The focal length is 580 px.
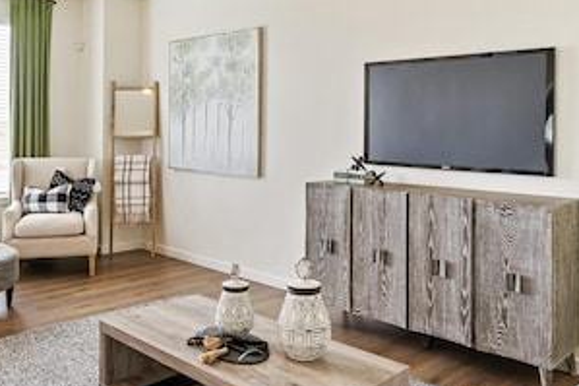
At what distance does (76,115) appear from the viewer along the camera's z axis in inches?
232

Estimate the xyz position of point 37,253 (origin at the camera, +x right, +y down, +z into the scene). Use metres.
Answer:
(-2.06, 0.47, 4.75)

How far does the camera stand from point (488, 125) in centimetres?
349

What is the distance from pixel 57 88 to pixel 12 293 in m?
2.32

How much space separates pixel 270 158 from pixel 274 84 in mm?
604

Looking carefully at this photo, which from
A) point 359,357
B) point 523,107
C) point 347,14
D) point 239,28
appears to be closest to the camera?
point 359,357

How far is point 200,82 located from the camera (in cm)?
524

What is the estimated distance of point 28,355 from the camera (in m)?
3.31

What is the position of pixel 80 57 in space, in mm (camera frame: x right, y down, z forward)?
(-2180, -1413, 5822)

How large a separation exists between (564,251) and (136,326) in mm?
2104

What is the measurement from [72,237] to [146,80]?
6.13ft

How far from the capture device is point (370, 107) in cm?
404

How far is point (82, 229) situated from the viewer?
493 cm

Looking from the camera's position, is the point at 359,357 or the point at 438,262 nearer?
the point at 359,357

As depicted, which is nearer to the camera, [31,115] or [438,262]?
[438,262]

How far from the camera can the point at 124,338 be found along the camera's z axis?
2389mm

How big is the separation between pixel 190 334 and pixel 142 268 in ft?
10.1

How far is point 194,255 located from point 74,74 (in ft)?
7.35

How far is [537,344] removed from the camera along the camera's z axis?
3059 millimetres

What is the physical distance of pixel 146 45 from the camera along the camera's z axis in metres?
5.84

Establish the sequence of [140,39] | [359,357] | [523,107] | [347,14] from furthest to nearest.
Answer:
[140,39]
[347,14]
[523,107]
[359,357]

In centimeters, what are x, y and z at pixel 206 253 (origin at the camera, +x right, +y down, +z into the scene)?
(-78, 53, 545)
